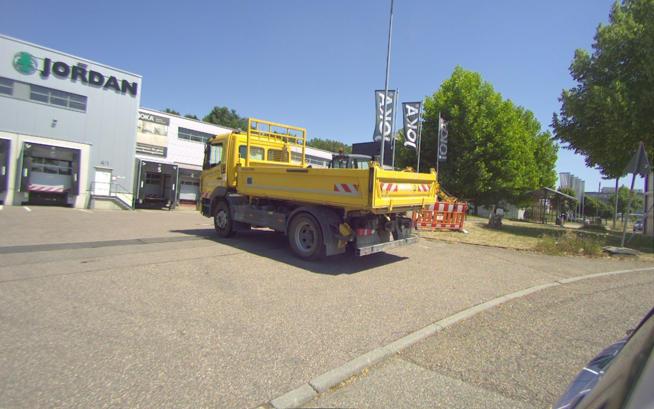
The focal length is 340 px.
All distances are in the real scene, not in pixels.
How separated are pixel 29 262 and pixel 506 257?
9563mm

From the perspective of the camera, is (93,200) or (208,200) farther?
(93,200)

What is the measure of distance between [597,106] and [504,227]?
5.38 meters

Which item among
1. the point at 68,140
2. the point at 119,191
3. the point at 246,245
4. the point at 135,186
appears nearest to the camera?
the point at 246,245

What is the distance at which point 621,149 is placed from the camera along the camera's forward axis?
14777 millimetres

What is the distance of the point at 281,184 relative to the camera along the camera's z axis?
7.27 m

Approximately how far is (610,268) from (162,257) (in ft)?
31.5

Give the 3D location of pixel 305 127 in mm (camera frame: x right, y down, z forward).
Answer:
(-494, -2044, 9811)

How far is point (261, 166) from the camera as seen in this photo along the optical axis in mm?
8835

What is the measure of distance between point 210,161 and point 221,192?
1.11m

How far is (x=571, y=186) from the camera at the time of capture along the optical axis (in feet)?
166

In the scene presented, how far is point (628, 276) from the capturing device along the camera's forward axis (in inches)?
277

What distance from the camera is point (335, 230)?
647cm

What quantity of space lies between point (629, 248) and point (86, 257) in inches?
498

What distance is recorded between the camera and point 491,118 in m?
23.1

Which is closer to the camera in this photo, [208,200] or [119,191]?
[208,200]

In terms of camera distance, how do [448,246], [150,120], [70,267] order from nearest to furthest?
[70,267] < [448,246] < [150,120]

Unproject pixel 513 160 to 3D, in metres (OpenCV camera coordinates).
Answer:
(12.82, -2.59, 22.71)

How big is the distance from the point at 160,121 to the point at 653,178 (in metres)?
37.5

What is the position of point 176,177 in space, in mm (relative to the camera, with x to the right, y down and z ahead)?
(-14286, -2217, 33011)

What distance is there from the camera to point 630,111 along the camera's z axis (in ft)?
37.0

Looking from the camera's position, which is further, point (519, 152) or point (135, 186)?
point (135, 186)

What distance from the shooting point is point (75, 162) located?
85.1 feet
